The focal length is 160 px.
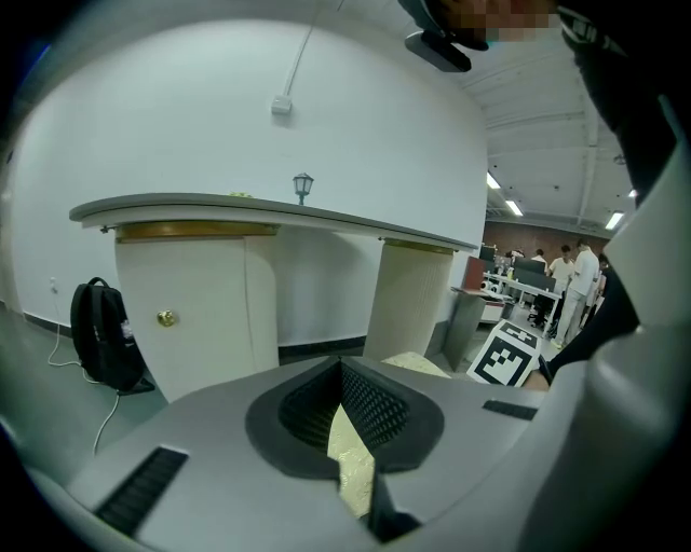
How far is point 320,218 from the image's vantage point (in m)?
0.243

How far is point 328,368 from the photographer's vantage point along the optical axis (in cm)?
9.2

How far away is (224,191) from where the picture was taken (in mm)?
553

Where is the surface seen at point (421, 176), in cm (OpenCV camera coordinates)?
(50.6, -65.6, 90.0)

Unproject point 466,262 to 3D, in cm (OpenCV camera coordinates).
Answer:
(119.3, -14.1, 135.6)

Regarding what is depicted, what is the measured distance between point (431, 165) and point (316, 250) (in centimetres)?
97.6

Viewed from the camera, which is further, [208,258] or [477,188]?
[477,188]

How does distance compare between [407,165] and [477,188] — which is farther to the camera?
[477,188]

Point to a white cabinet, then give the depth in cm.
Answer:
(193, 313), 20.0 cm

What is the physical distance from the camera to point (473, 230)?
50.51 inches

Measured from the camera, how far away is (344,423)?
0.711 feet

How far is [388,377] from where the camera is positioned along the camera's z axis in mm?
76

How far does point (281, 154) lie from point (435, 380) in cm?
86.3

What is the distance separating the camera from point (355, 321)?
3.288ft

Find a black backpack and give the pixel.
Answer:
(102, 335)

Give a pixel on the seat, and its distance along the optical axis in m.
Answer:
(416, 364), 0.366 m

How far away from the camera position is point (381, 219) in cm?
87.2

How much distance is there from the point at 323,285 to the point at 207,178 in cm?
74.3

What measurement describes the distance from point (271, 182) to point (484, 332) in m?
1.794

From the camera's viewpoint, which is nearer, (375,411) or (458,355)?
(375,411)
